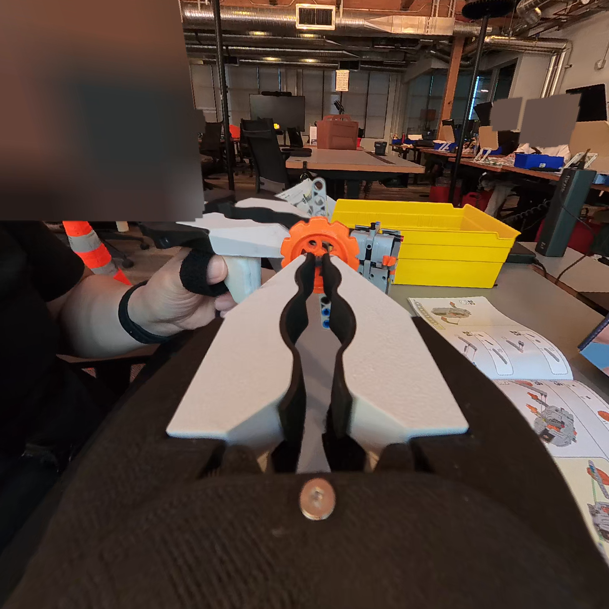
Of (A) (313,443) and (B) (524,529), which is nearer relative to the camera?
(B) (524,529)

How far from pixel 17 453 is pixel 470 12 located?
12.155ft

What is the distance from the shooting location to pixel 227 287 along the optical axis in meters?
0.23

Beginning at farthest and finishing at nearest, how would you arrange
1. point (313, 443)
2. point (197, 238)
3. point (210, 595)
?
point (313, 443) → point (197, 238) → point (210, 595)

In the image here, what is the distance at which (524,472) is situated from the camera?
0.06m

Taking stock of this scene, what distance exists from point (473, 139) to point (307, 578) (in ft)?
17.42

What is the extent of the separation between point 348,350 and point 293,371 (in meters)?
0.02

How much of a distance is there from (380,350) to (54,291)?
40.5 cm

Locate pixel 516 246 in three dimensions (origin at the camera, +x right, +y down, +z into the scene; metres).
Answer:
(0.463, -0.128, 0.637)

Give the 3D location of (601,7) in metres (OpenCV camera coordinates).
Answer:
(4.624, -4.604, 4.198)

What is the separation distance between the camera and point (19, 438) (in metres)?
0.23

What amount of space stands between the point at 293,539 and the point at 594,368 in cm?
44.1

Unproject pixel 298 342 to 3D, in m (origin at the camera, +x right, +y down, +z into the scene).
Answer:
(-0.004, 0.045, 0.381)

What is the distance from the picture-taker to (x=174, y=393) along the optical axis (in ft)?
0.25

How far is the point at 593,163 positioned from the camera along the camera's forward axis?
1.95 metres

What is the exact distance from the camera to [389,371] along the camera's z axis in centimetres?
7.8

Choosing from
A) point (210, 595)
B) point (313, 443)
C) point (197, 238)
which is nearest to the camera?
point (210, 595)

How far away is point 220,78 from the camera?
236.9 centimetres

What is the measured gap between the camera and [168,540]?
0.05m

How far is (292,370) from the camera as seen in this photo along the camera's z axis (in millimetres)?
80

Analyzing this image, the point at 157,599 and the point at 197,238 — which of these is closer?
the point at 157,599

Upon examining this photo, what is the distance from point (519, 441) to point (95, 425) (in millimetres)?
328
